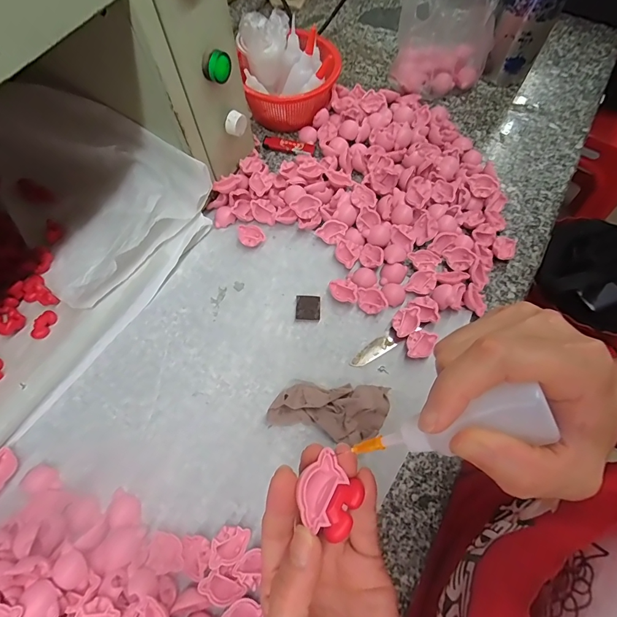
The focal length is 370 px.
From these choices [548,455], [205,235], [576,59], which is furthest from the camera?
[576,59]

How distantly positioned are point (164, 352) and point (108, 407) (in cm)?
7.6

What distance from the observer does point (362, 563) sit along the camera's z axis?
0.665 feet

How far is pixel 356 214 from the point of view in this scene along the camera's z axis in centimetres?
45.5

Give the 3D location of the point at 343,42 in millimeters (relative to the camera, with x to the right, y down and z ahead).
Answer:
(61, -470, 651)

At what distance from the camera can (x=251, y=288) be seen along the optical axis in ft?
1.43

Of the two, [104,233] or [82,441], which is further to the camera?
[104,233]

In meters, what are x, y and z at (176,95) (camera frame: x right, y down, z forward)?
(-0.126, -0.203, 0.353)

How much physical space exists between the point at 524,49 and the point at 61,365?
737 mm

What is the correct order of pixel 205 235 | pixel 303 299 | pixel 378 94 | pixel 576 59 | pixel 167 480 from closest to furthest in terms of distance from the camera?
pixel 167 480 < pixel 303 299 < pixel 205 235 < pixel 378 94 < pixel 576 59

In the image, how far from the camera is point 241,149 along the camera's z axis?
0.49 m

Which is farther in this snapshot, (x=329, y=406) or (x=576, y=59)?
(x=576, y=59)

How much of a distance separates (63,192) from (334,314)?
373mm

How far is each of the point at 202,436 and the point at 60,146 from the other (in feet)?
1.23

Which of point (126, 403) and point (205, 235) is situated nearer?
point (126, 403)

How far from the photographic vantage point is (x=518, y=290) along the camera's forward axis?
436 millimetres

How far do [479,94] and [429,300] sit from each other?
0.40 m

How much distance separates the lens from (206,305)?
42.9 cm

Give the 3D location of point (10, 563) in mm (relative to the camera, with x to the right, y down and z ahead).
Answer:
(-238, 204, 294)

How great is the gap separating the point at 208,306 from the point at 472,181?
36.5cm

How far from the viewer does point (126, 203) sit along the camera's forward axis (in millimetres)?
453

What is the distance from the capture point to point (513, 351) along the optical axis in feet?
0.47

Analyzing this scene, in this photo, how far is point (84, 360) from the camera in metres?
0.40
